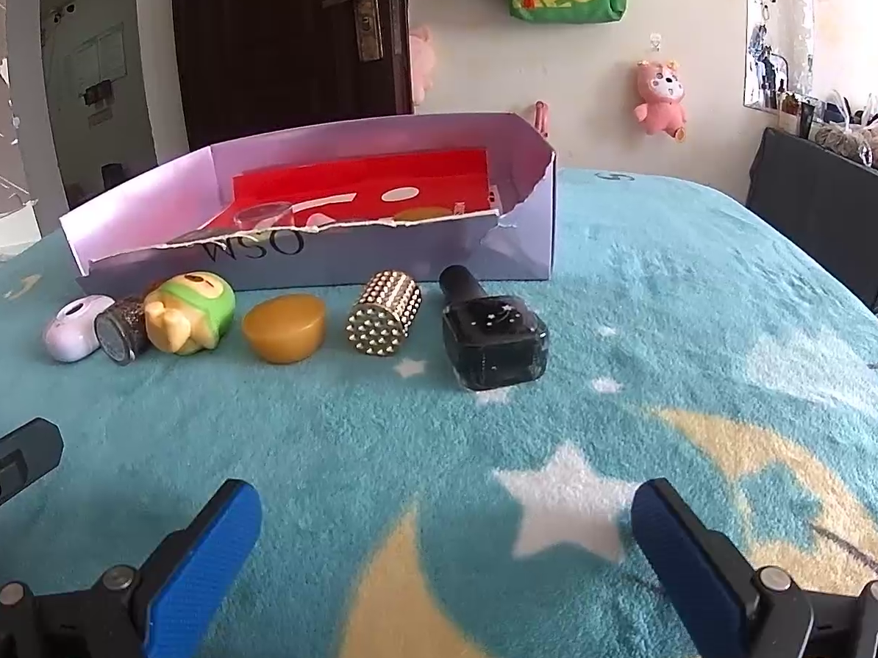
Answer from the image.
Determine the 3D coordinates of the black bottle in the camera frame, defined as x right, y down, z forward, and express them in cm. -> 1.6, -0.4, 15.0
camera frame is x right, y down, z forward. where is the studded gold cylinder, in cm? -> -2.3, -1.5, 16.8
